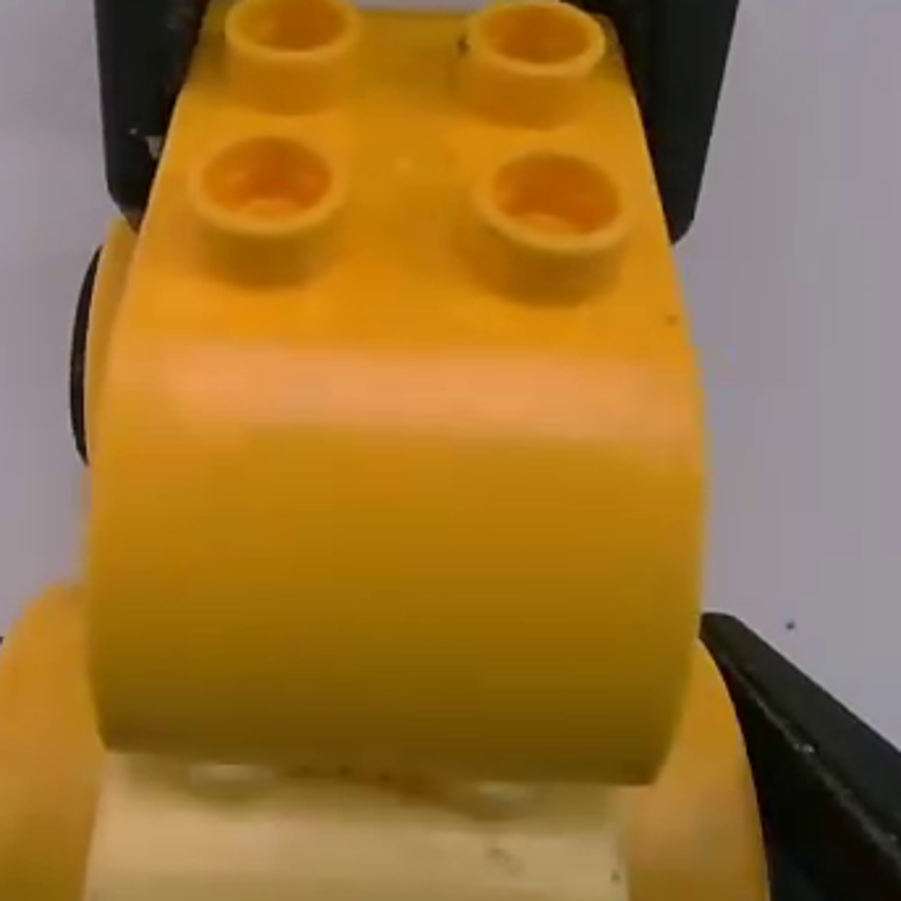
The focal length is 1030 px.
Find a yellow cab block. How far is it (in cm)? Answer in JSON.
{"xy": [396, 433], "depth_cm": 5.6}
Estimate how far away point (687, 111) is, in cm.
7.4
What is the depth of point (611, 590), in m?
0.056
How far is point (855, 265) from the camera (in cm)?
14.6
